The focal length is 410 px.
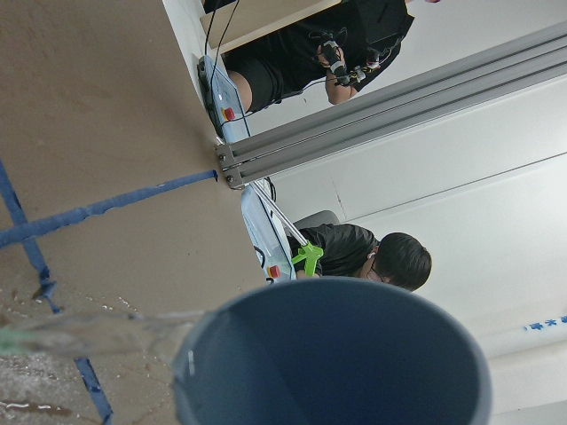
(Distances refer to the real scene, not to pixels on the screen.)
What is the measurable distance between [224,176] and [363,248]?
97.7 centimetres

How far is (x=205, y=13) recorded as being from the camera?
1.237 meters

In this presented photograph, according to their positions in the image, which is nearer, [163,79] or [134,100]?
[134,100]

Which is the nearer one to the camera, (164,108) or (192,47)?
(164,108)

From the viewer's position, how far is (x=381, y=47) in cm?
117.7

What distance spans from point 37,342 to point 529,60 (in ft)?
1.942

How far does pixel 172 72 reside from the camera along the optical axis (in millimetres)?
543

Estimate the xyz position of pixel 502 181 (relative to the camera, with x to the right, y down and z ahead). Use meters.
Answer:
(1.280, -0.182, 2.389)

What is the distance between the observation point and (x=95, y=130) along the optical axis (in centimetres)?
34.0

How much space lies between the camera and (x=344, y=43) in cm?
144.0

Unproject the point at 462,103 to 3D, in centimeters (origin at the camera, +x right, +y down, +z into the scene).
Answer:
(23.2, -14.2, 53.1)

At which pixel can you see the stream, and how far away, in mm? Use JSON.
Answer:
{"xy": [90, 333], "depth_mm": 263}

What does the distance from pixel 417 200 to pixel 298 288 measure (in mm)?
2424

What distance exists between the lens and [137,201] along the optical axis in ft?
1.196

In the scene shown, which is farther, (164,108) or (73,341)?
(164,108)

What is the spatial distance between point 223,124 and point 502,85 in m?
0.595

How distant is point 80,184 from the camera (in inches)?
11.83

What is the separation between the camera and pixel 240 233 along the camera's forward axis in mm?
593
